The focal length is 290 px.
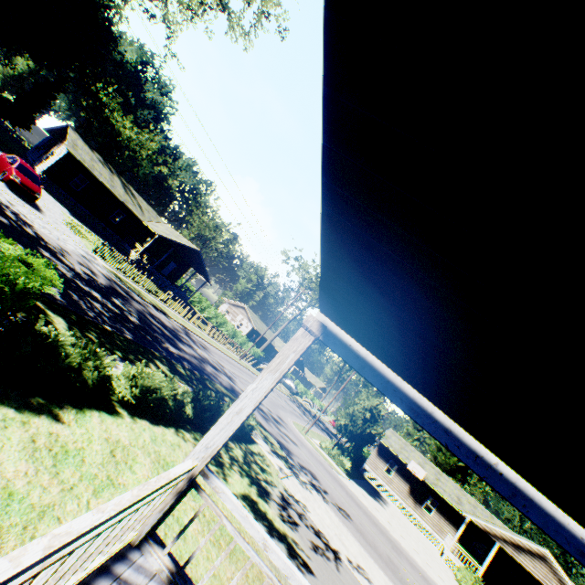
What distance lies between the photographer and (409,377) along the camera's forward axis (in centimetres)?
343

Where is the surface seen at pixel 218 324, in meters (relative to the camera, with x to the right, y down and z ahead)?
(-11.46, 5.05, 45.56)

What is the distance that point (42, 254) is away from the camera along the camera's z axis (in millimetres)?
12469

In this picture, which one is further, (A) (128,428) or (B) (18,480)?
(A) (128,428)

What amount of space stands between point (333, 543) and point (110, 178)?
39202 millimetres

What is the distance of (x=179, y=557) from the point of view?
16.3 feet

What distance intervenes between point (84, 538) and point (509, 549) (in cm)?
3676

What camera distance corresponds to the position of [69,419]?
18.7 ft

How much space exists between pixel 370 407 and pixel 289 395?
23.0 metres

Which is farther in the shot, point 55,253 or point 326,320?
point 55,253

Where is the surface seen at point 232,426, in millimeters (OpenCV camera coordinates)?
(-745, 1667, 3641)

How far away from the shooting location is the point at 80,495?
452 cm

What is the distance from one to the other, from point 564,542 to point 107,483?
6.48 metres

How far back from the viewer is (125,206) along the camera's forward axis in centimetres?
3503

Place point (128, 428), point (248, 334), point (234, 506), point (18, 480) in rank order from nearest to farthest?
1. point (234, 506)
2. point (18, 480)
3. point (128, 428)
4. point (248, 334)

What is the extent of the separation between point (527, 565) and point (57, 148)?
59011 mm

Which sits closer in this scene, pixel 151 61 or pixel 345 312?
pixel 345 312

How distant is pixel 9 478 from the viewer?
3930 mm

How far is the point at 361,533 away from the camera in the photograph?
1429 centimetres

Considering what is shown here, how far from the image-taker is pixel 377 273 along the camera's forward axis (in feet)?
6.40

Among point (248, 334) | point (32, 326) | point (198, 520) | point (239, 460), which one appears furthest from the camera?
point (248, 334)

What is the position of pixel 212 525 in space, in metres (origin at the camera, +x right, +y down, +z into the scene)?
(-1.73, 5.03, 6.32)

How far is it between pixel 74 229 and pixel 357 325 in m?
27.2
